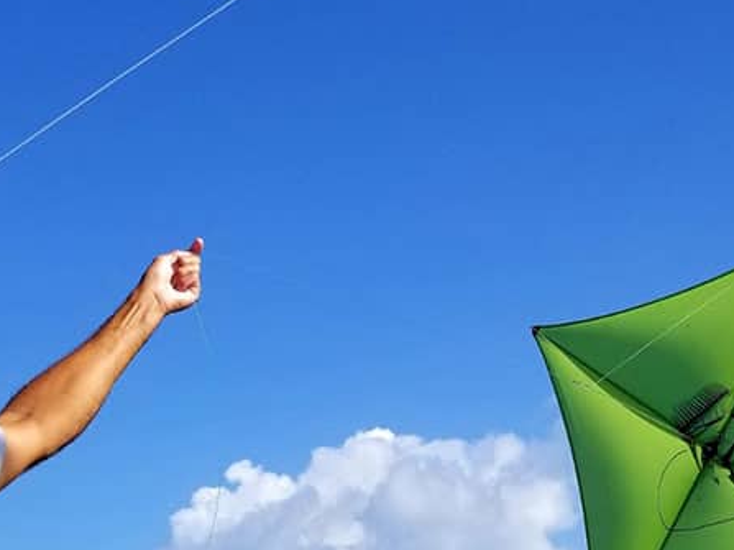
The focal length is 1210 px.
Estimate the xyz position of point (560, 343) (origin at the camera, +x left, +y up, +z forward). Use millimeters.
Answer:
(-1943, -696, 11931)

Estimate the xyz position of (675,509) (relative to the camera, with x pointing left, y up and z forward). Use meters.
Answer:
(-2.87, -2.19, 10.99)

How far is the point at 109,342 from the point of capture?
8.55ft

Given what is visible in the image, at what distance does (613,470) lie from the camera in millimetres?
11517

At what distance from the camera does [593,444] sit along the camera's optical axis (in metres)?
11.7

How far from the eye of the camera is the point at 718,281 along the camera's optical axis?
11039 millimetres

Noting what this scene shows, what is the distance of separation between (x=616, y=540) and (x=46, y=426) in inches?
386

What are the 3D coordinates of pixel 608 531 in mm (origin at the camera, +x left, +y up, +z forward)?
(-2359, -2502, 11561)

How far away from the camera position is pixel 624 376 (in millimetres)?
11449

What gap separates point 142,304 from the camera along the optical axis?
272 centimetres

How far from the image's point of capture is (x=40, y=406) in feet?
8.03

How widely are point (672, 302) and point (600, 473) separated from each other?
6.03 ft

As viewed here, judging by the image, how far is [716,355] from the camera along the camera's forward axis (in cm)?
1101

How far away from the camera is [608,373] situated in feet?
37.9

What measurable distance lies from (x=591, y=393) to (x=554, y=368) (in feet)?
1.59
